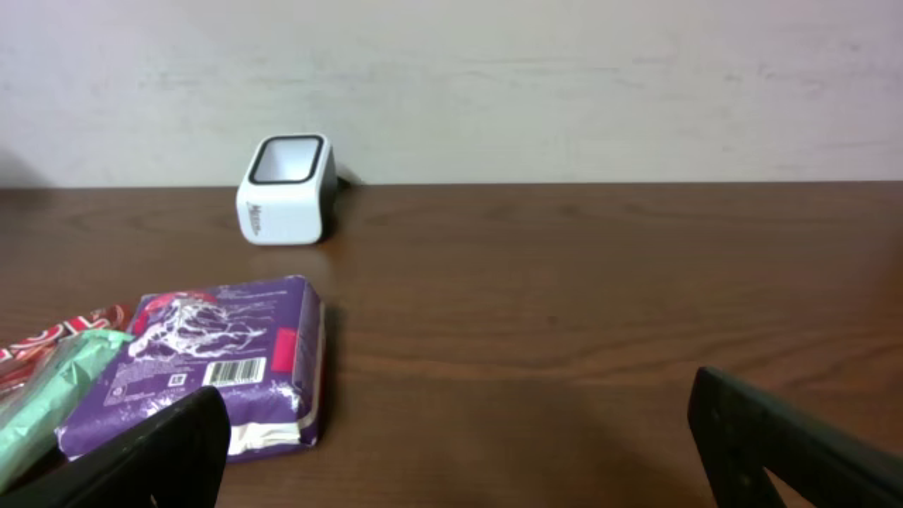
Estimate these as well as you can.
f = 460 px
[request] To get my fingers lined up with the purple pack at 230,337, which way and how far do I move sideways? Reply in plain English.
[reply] Lining my fingers up with the purple pack at 230,337 takes a sideways move of 134 mm to the left.
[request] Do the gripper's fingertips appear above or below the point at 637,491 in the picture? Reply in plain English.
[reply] In the picture, the gripper's fingertips are above the point at 637,491.
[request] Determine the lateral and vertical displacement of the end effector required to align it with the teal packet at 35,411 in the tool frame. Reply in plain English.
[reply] The in-plane displacement from the gripper axis to the teal packet at 35,411 amounts to 247 mm to the left and 128 mm down.
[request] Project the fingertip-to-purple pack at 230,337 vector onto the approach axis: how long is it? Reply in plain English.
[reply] The gripper's remaining advance to be level with the purple pack at 230,337 is 160 mm.
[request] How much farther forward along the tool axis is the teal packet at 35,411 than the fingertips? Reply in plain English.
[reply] The along-axis distance from the fingertips to the teal packet at 35,411 works out to 133 mm.
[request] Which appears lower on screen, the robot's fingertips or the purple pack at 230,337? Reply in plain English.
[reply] In the image, the robot's fingertips appear lower than the purple pack at 230,337.
